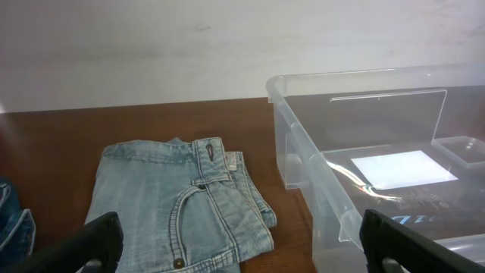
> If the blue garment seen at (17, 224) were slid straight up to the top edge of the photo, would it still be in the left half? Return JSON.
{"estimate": "yes"}
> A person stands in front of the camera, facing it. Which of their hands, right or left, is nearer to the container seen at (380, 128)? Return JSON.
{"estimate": "left"}
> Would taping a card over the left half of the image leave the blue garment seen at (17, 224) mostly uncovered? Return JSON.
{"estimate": "no"}
